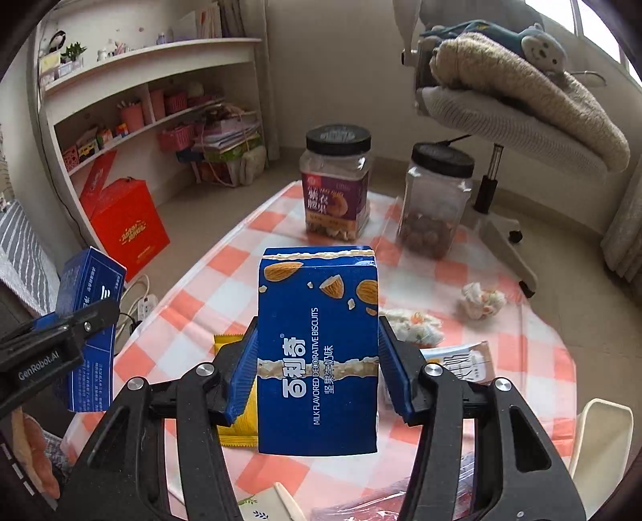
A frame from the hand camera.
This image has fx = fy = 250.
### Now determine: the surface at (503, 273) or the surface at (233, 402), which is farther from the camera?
The surface at (503, 273) is the more distant one.

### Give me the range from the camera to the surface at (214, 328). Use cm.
It's about 28.8 centimeters away.

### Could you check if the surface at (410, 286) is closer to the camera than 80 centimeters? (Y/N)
Y

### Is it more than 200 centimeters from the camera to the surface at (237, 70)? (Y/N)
N

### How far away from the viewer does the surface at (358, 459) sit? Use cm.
Somewhere near 17.6 centimeters.

